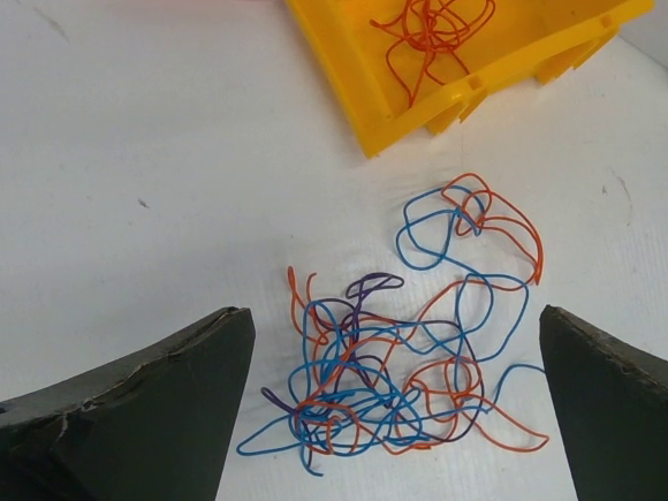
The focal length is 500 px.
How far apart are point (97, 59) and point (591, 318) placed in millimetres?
353

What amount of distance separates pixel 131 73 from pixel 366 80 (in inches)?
5.69

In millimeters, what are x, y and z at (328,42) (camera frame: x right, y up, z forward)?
(-2, 119, 289)

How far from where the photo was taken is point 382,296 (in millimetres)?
313

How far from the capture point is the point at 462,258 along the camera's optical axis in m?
0.318

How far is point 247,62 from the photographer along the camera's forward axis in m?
0.323

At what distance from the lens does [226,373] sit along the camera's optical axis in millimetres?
132

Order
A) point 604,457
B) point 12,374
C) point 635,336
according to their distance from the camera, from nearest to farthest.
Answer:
1. point 604,457
2. point 12,374
3. point 635,336

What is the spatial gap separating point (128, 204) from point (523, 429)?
0.920 feet

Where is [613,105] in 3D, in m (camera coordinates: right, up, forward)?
(0.200, 0.104, 0.335)

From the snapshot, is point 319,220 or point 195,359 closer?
point 195,359

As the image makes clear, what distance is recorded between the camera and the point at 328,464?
302mm

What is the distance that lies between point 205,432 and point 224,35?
0.273 metres

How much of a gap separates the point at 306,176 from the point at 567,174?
177 mm

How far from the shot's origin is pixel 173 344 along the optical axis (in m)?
0.114

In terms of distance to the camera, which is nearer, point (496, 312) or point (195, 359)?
point (195, 359)

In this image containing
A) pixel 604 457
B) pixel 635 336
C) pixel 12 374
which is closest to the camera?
pixel 604 457

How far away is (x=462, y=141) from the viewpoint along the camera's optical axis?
326mm

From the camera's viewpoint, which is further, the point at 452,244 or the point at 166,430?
the point at 452,244

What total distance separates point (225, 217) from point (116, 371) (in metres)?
0.219

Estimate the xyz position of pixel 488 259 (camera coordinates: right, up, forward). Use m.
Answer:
(0.102, -0.006, 0.319)

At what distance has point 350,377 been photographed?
30.6 cm

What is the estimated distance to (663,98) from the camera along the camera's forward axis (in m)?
0.338
